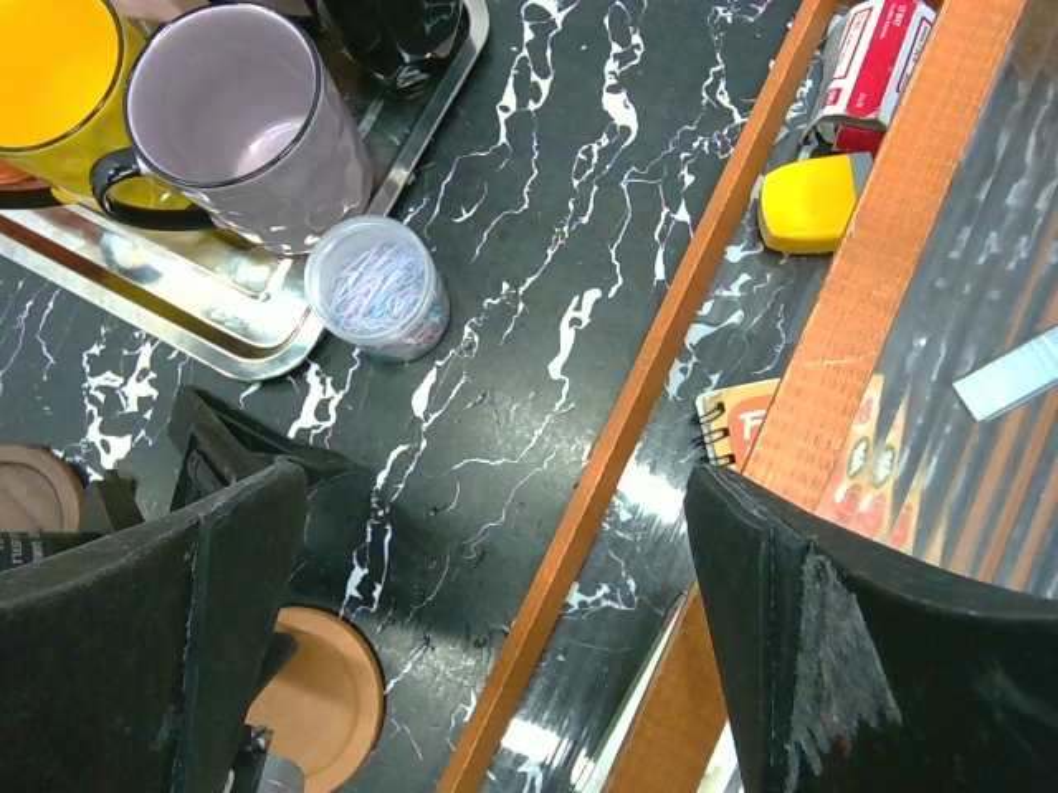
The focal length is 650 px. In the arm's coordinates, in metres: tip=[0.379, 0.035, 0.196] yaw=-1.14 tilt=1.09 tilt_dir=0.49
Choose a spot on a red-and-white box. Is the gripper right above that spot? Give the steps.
Red-and-white box: pixel (872, 53)
Where the gripper would land: (544, 508)
Offset right in the picture ≈ 0.162 m
Offset up in the picture ≈ 0.211 m
Picture right, in the arm's axes = (cos(yaw), sin(yaw)) = (cos(-1.14), sin(-1.14)) = (0.418, -0.909)
Picture up, in the arm's axes = (-sin(yaw), cos(yaw)) = (0.909, 0.418)
Move = offset right · picture right + offset up · picture up = 0.162 · (0.418, -0.909) + 0.211 · (0.909, 0.418) = (0.260, -0.059) m
New position = tip + move = (0.379, 0.035) + (0.260, -0.059) = (0.639, -0.024) m
Distance to move = √(0.260² + (-0.059)²) = 0.267 m
Lined up (within 0.02 m)? 0.267 ≥ 0.02, so no
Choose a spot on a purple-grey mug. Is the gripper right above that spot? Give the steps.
Purple-grey mug: pixel (237, 116)
Where the gripper would land: (544, 508)
Offset right in the picture ≈ -0.156 m
Offset up in the picture ≈ 0.199 m
Picture right, in the arm's axes = (cos(yaw), sin(yaw)) = (cos(-1.14), sin(-1.14)) = (0.418, -0.909)
Picture up, in the arm's axes = (-sin(yaw), cos(yaw)) = (0.909, 0.418)
Move = offset right · picture right + offset up · picture up = -0.156 · (0.418, -0.909) + 0.199 · (0.909, 0.418) = (0.116, 0.225) m
New position = tip + move = (0.379, 0.035) + (0.116, 0.225) = (0.495, 0.260) m
Distance to move = √(0.116² + 0.225²) = 0.253 m
Lined up (within 0.02 m)? 0.253 ≥ 0.02, so no
